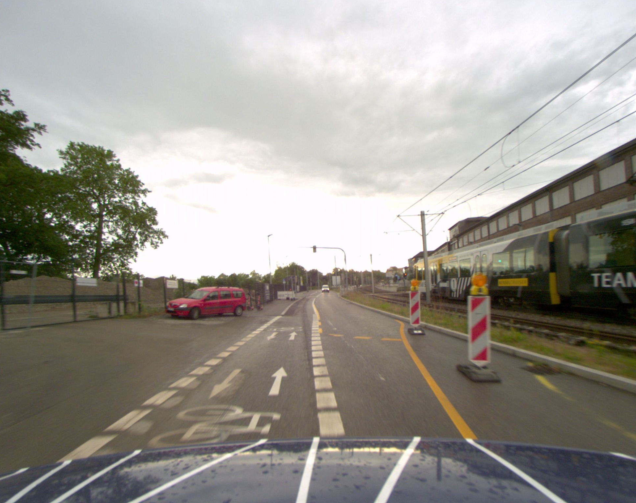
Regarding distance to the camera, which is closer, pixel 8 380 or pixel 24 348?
pixel 8 380

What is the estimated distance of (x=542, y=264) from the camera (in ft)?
40.3

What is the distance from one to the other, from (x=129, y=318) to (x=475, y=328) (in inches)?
553

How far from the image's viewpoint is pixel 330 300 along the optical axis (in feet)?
90.9

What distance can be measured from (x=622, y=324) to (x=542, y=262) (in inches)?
144

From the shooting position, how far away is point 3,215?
91.0 ft

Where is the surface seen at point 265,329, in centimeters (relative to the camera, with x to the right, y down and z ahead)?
(-210, 314, 1157)

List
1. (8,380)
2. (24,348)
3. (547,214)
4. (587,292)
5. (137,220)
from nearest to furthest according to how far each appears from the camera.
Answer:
(8,380)
(24,348)
(587,292)
(137,220)
(547,214)

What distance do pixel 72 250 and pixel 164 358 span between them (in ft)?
135

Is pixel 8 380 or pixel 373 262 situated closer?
pixel 8 380

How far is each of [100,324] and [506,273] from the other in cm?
1834

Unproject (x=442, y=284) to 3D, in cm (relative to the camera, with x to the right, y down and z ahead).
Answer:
(959, 262, 2284)

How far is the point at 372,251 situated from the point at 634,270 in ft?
157

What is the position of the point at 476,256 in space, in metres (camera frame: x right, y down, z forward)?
(9.42, 0.40, 17.83)

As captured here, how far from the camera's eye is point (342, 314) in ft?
49.8

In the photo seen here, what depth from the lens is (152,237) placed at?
4099 centimetres

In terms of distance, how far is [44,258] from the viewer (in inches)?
1538

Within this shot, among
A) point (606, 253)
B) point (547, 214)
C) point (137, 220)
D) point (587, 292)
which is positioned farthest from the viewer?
point (547, 214)

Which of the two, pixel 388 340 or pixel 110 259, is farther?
pixel 110 259

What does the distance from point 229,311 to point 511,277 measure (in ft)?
47.3

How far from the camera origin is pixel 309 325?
12418mm

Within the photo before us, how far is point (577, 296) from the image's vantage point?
10572 millimetres

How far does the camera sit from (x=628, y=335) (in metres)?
7.26
